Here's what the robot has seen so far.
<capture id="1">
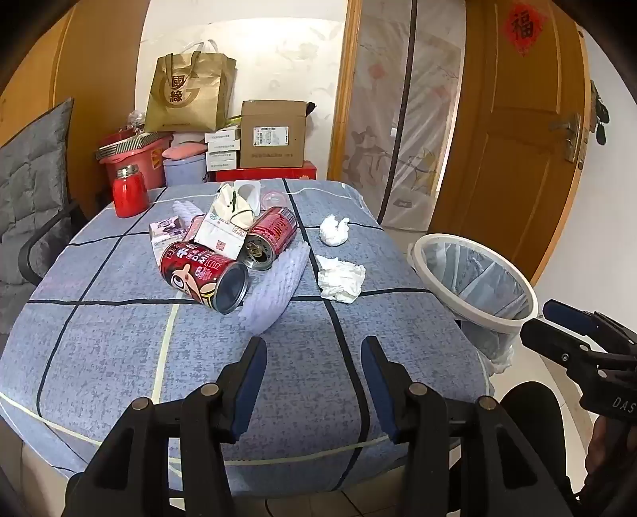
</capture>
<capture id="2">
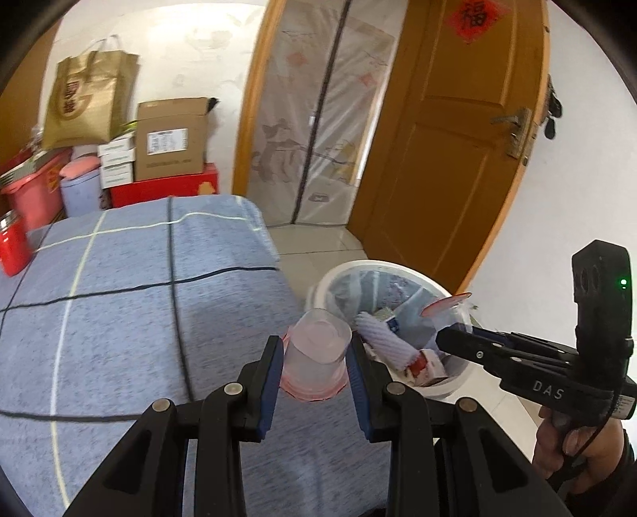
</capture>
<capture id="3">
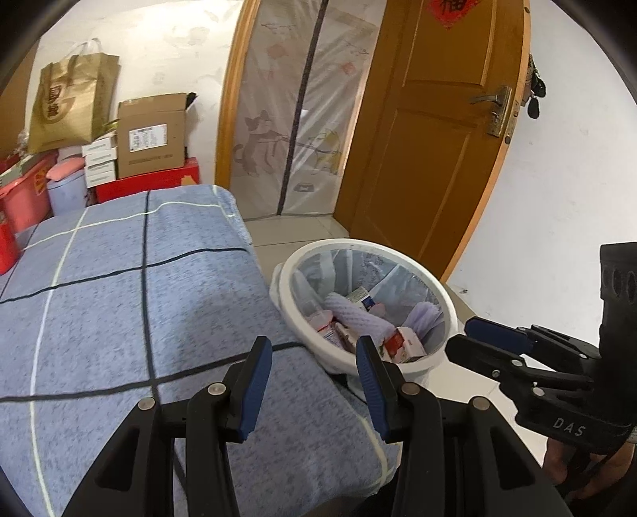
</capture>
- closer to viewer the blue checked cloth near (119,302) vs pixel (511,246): the blue checked cloth near (119,302)
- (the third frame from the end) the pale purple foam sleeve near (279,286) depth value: 22.1 cm
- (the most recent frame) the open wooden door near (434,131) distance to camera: 72.4 cm
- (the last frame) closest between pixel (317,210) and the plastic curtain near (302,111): the plastic curtain near (302,111)
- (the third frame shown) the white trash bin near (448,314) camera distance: 29.8 cm
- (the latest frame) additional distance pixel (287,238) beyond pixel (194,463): 133.9 cm
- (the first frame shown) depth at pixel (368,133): 119.9 cm
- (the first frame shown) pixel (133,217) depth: 38.3 cm
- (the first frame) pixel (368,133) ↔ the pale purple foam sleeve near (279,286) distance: 132.7 cm
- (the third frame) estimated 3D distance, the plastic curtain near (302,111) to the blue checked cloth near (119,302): 132.7 cm
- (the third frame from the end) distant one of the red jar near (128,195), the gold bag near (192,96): the gold bag
